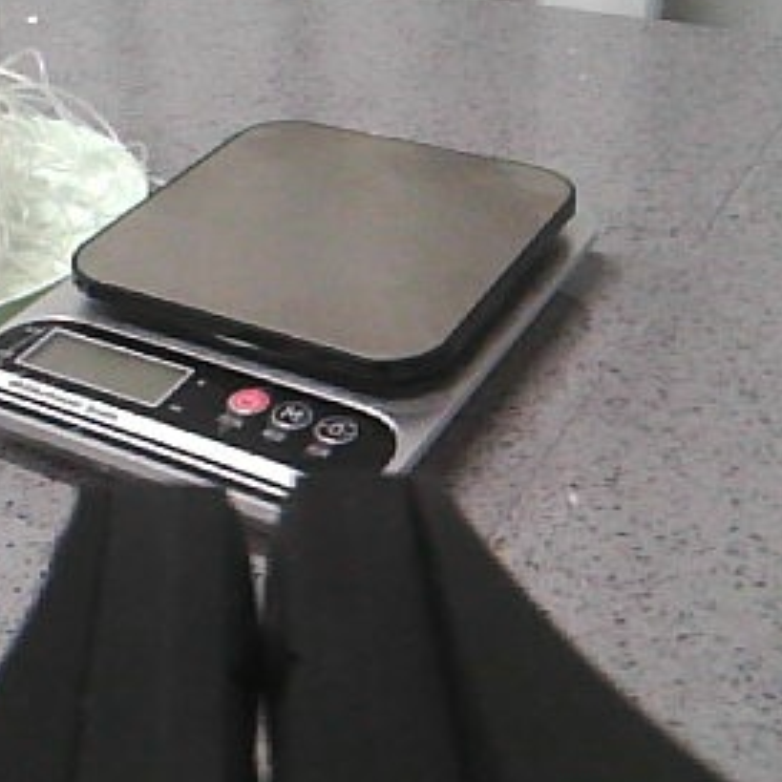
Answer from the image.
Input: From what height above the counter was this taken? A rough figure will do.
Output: 258 mm
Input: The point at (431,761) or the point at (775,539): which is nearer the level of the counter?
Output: the point at (775,539)
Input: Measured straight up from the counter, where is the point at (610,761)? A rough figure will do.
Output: 198 mm
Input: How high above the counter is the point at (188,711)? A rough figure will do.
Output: 197 mm
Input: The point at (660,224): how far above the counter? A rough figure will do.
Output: 0 mm
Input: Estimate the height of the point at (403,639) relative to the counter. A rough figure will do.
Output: 193 mm
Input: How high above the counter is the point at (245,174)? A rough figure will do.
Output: 36 mm
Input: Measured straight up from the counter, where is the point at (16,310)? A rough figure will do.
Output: 18 mm
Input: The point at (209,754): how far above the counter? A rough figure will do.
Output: 197 mm
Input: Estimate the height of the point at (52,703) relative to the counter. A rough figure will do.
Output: 197 mm
